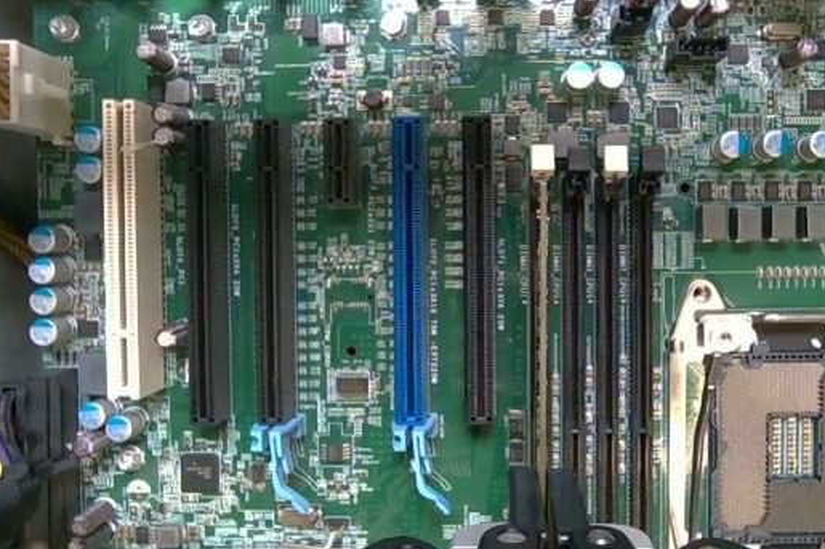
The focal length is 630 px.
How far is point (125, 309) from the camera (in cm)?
17.9
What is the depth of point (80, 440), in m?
0.18
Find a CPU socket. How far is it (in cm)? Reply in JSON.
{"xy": [795, 444], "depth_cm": 19.3}
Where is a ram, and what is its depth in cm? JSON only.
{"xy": [542, 322], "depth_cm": 19.0}
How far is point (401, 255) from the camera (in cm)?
18.7
